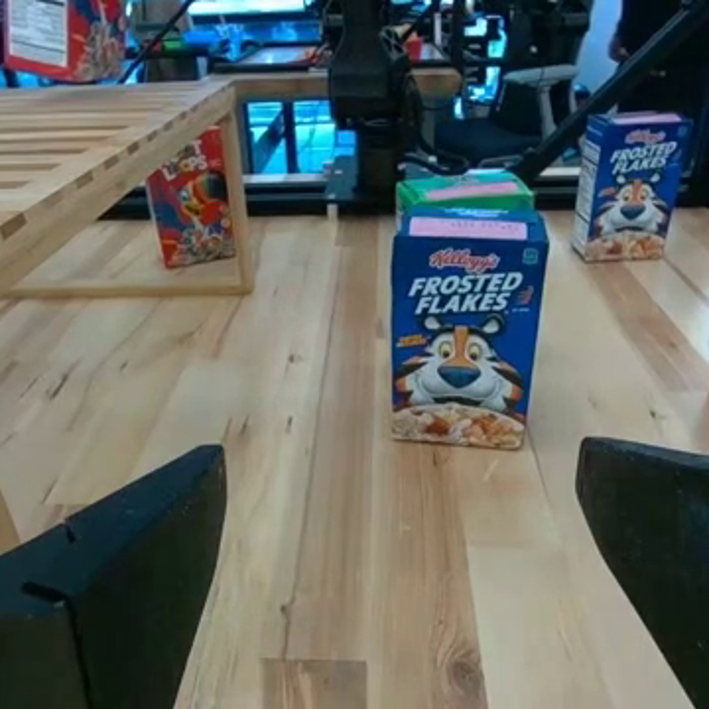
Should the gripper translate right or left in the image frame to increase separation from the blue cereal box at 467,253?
left
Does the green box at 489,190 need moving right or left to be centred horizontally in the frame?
left
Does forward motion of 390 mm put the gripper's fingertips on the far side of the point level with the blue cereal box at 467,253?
yes
